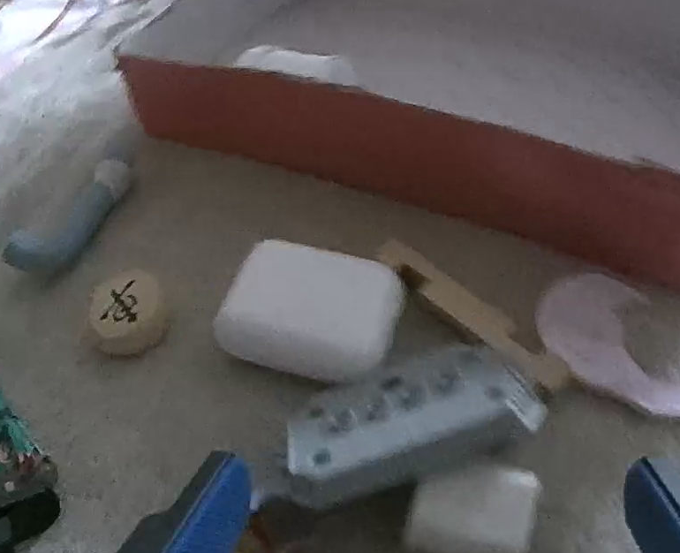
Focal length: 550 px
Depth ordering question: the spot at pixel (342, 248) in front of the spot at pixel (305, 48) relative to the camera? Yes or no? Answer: Yes
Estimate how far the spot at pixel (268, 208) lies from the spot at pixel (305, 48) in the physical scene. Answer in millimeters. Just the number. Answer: 130
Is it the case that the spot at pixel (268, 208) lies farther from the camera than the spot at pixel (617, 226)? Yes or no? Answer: Yes
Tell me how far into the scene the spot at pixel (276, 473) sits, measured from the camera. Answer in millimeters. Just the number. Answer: 150
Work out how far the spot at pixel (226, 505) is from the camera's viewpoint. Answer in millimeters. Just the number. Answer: 102
